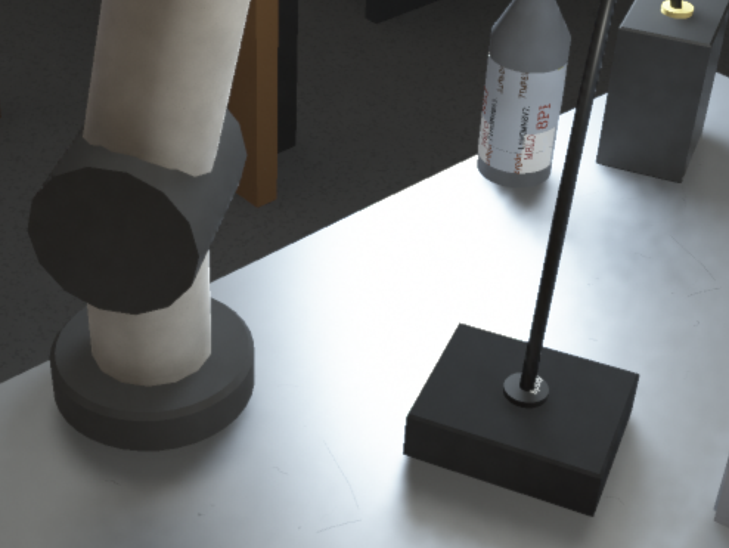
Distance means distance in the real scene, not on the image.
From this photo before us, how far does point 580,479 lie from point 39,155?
6.617 feet

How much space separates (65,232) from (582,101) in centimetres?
32.8

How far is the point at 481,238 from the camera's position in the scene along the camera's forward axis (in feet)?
3.520

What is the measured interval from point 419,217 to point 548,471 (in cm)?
32.3

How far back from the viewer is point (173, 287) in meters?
0.783

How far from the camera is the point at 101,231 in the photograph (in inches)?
30.18

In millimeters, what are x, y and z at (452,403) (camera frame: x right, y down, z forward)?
(57, 84, 858)

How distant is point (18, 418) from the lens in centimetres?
88.0

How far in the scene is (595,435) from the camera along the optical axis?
841 millimetres

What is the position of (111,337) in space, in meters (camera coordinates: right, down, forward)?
(-0.165, 0.041, 0.843)

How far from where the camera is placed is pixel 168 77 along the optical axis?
0.718 meters

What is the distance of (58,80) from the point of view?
9.474 feet

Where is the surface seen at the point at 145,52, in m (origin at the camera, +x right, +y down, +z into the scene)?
(-0.120, -0.122, 0.709)

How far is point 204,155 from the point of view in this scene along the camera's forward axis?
0.772m

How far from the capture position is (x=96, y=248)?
2.543 feet
